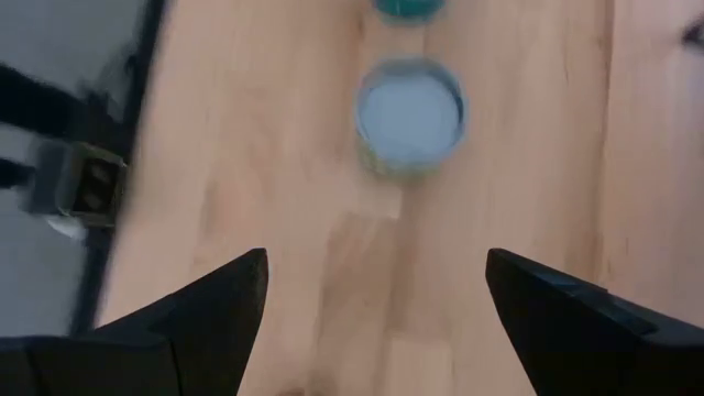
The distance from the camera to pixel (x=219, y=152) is 258 millimeters.
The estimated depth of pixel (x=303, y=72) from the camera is 265 millimeters.
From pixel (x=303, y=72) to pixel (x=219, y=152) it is 85 millimeters.
